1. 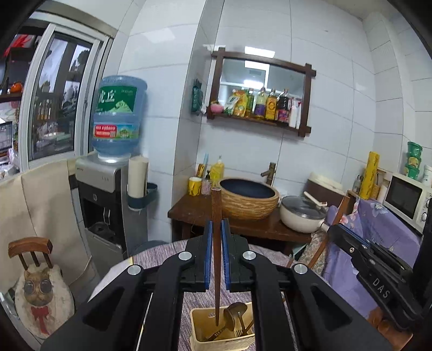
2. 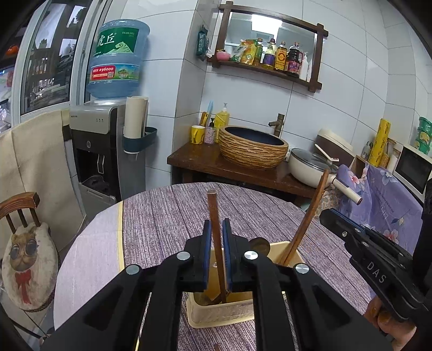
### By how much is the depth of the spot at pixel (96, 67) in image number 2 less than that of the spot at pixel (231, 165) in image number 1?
770 mm.

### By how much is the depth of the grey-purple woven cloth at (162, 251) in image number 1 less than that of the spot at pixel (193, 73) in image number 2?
229 mm.

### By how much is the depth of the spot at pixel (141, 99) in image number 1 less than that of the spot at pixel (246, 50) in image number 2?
108 mm.

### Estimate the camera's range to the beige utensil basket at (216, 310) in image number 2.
125 mm.

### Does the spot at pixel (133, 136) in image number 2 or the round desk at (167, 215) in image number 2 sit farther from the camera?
The spot at pixel (133, 136) in image number 2.

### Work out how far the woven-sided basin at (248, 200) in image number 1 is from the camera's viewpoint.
786 mm.

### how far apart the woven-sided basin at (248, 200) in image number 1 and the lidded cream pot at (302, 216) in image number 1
290 mm.

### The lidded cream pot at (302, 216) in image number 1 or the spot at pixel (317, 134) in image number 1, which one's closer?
The lidded cream pot at (302, 216) in image number 1.

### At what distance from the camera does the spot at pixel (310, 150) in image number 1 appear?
1068 mm.

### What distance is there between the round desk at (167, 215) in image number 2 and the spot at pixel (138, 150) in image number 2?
359 mm.

